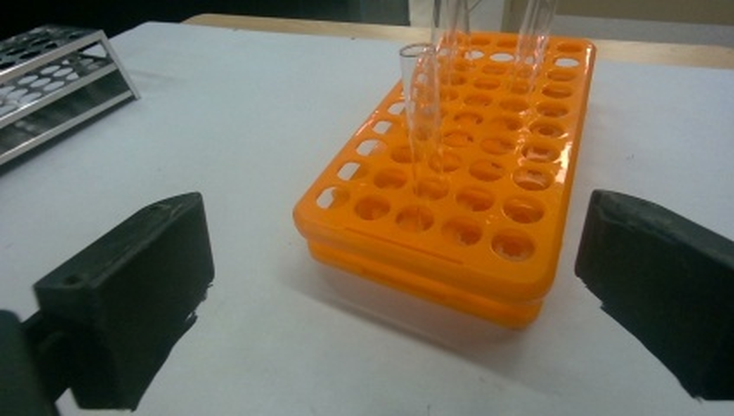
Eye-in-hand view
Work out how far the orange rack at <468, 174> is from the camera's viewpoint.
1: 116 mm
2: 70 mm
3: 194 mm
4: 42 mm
3
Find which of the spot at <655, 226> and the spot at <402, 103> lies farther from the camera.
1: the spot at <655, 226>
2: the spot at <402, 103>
2
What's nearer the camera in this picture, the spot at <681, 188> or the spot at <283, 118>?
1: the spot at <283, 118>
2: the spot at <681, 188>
2
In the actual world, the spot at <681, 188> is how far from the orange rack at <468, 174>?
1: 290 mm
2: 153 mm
2
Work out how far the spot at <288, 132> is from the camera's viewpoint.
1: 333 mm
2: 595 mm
1
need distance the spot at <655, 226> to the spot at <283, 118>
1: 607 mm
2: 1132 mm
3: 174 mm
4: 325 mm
4
